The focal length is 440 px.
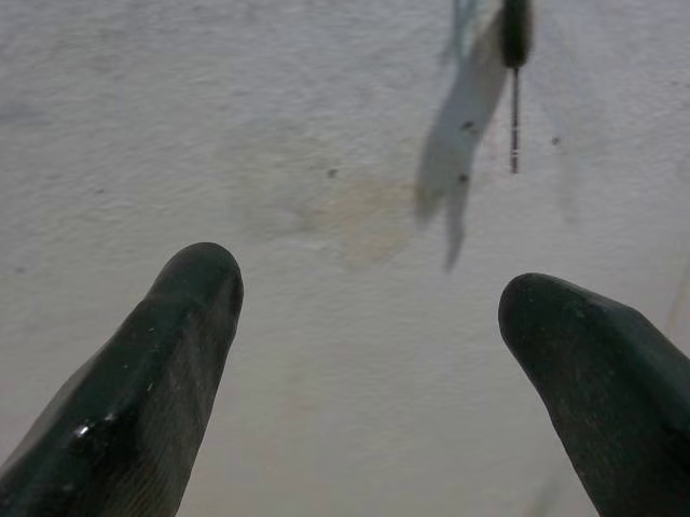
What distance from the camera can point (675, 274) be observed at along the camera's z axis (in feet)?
0.961

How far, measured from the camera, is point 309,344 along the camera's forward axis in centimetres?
24.2

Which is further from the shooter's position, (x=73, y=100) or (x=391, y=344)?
(x=391, y=344)

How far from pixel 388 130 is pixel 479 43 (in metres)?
0.051

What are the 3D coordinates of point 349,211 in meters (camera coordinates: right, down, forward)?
(0.003, -0.022, 0.207)

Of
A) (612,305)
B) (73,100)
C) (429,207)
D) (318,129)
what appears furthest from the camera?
(429,207)

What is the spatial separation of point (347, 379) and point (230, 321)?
7.09 inches

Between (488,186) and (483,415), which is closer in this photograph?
(488,186)

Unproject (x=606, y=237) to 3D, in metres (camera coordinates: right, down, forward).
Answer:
(0.156, -0.012, 0.258)

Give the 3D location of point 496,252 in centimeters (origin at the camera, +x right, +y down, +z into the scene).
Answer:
(8.5, -0.3, 24.2)

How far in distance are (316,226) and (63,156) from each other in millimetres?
103

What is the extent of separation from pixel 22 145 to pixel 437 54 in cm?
16.0

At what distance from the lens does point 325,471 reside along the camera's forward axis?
0.304 m

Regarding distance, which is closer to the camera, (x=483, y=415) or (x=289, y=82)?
(x=289, y=82)

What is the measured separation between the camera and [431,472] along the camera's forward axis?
34.0cm

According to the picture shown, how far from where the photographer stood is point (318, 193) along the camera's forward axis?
0.198 m

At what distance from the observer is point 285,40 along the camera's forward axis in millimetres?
162

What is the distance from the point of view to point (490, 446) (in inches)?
13.42

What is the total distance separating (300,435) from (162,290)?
0.740ft

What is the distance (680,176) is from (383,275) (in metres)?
0.182

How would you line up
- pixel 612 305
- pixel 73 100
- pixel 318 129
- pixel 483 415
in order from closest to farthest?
1. pixel 612 305
2. pixel 73 100
3. pixel 318 129
4. pixel 483 415

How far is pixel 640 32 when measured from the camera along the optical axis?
0.197m

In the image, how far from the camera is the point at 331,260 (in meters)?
0.218
